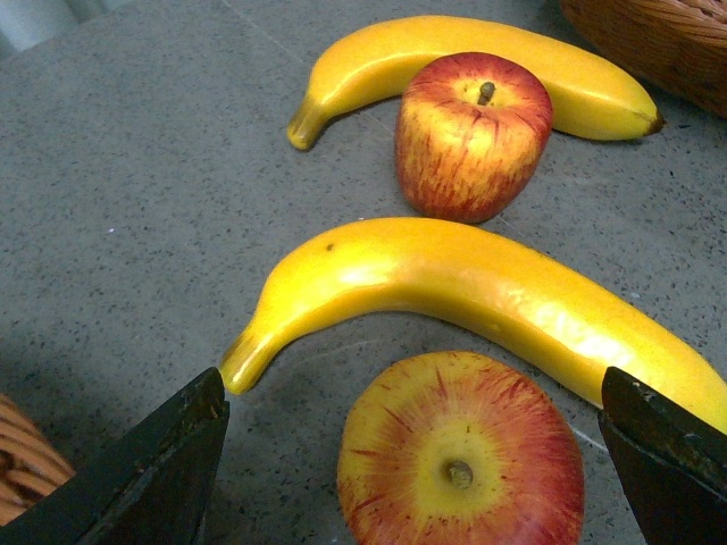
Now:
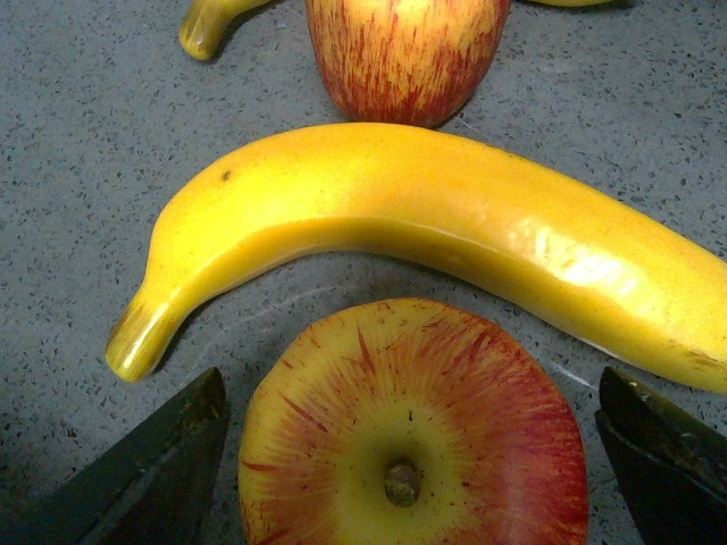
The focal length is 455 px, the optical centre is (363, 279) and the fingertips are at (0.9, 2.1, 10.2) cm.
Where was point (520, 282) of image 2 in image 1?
[542, 349]
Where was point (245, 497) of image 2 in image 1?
[352, 473]
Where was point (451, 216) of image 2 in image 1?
[495, 295]
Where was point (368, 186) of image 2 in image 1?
[435, 267]
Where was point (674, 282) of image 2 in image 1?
[655, 361]
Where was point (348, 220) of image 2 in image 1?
[417, 290]
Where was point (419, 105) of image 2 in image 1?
[473, 207]
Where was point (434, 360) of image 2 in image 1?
[486, 393]
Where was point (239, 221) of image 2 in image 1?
[335, 282]
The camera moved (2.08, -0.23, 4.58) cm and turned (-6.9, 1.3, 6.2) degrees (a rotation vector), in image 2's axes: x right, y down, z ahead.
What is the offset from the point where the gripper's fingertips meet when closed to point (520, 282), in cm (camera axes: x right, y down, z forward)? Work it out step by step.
Match in image 1: (542, 349)
Lens distortion: small, but the parallax is too slight for a reliable depth
Depth ≈ 12.7 cm
Right of the camera = (x - centre x) × depth / focal length = (520 - 363) × 12.7 / 455 = 4.4 cm
Down from the camera = (y - centre y) × depth / focal length = (282 - 279) × 12.7 / 455 = 0.1 cm
Offset = (right, down, depth) - fingertips = (4.4, 0.1, 12.7) - (0.9, 2.1, 10.2) = (3.5, -2.0, 2.5) cm
Would the fingertips close on that exact spot? no
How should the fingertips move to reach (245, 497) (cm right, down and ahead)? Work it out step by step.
Match in image 1: (352, 473)
Lens distortion: small
With the camera's turn undone = (352, 473) rotated by (6.9, -1.3, -6.2) degrees = (360, 412)
Parallax in x = 360 - 245 = 115 px
Pixels from centre = 360 - 363 = -3 px
Depth = (focal length × move right - pixels from centre × move ahead) / parallax = (455 × 2.08 - (-3) × 4.58) / 115 = (946.4 - (-13.74)) / 115 = 960.14 / 115 = 8.3 cm
Right of the camera = (x - centre x) × depth / focal length = (245 - 363) × 8.3 / 455 = -2.2 cm
Down from the camera = (y - centre y) × depth / focal length = (497 - 279) × 8.3 / 455 = 4.0 cm
Offset = (right, down, depth) - fingertips = (-2.2, 4.0, 8.3) - (0.9, 2.1, 10.2) = (-3.1, 1.9, -1.9) cm
Would the fingertips close on that exact spot? maybe
